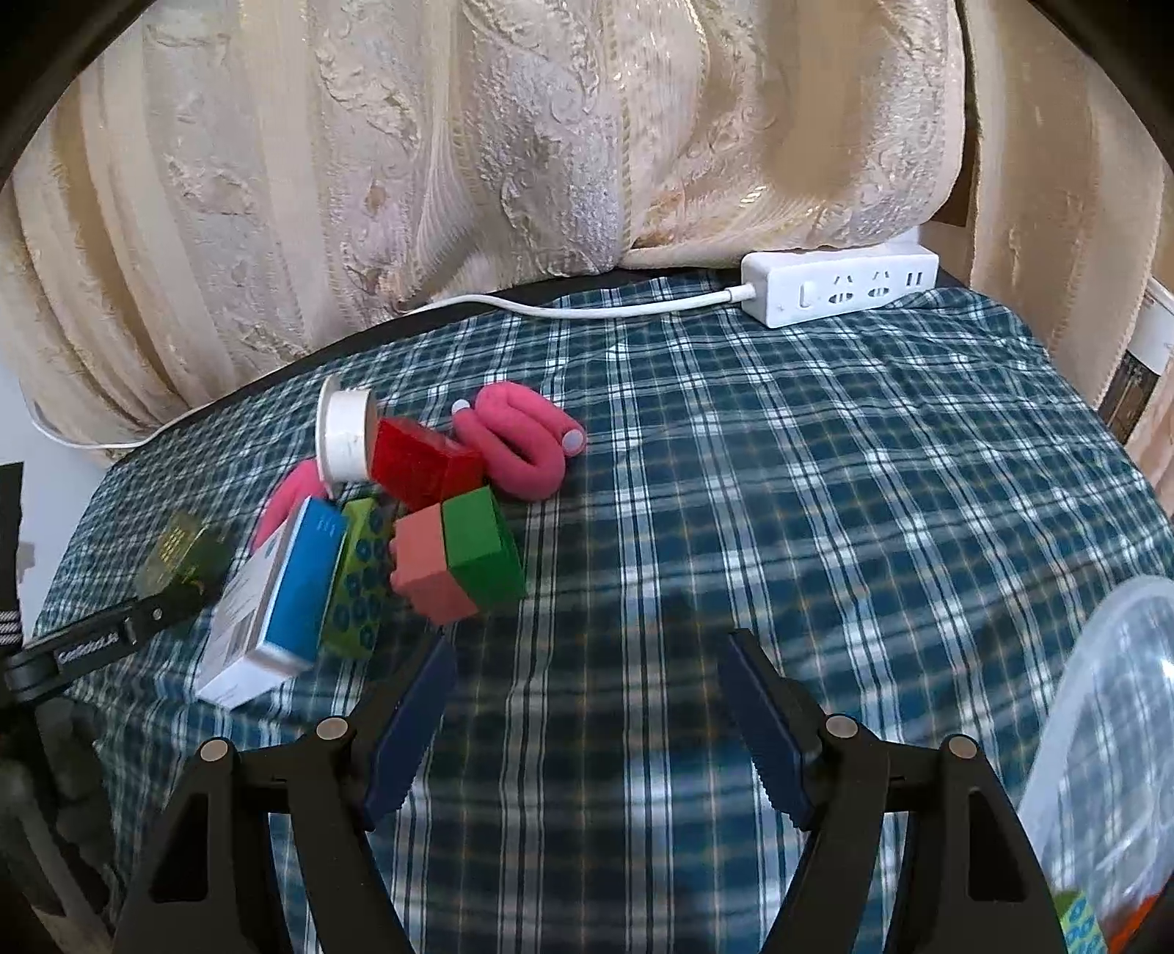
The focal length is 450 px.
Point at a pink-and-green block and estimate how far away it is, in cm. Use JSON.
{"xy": [459, 561], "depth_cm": 14.4}
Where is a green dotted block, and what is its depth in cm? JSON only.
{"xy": [360, 579], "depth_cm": 16.0}
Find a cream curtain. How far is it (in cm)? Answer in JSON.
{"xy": [513, 147], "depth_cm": 20.6}
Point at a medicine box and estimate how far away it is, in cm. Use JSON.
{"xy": [274, 601], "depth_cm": 11.3}
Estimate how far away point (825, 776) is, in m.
0.062
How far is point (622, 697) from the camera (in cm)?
13.6
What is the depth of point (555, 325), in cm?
29.9
